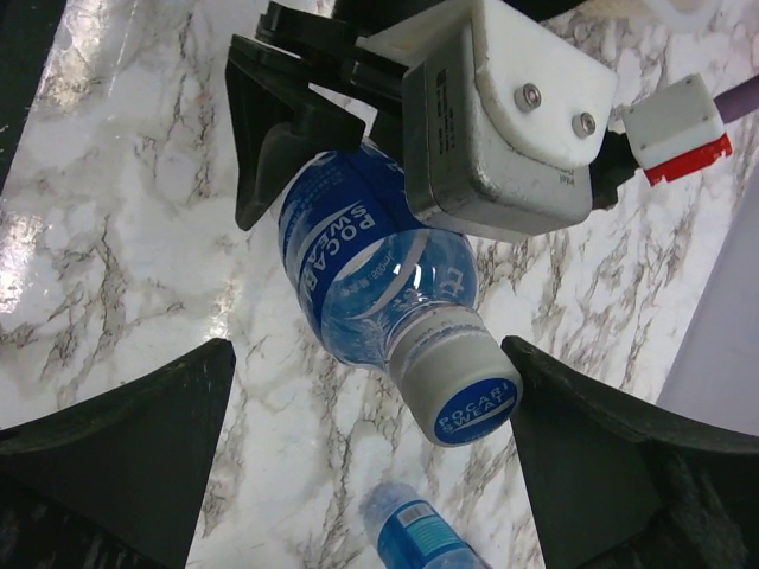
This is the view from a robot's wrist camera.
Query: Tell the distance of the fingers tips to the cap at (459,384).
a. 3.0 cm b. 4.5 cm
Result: b. 4.5 cm
